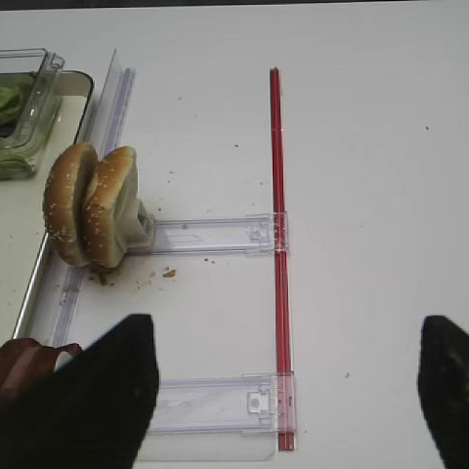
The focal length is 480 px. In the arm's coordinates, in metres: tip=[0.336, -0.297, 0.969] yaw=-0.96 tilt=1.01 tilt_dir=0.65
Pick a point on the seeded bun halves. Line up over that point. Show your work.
Seeded bun halves: pixel (89, 206)
Spot straight below the gripper: below the image
Offset right in the image ≈ -0.142 m
Offset up in the image ≈ 0.155 m
Image right, in the arm's axes = (cos(yaw), sin(yaw)) = (cos(-0.96), sin(-0.96)) = (0.574, -0.819)
Image up, in the arm's axes = (-sin(yaw), cos(yaw)) = (0.819, 0.574)
Move = offset right × image right + offset up × image up = -0.142 × (0.574, -0.819) + 0.155 × (0.819, 0.574) = (0.045, 0.205) m
New position = tip + move = (0.336, -0.297) + (0.045, 0.205) = (0.381, -0.092) m
Distance to move = √(0.045² + 0.205²) = 0.210 m
Lined up to begin with (within 0.02 m)? 0.210 ≥ 0.02, so no
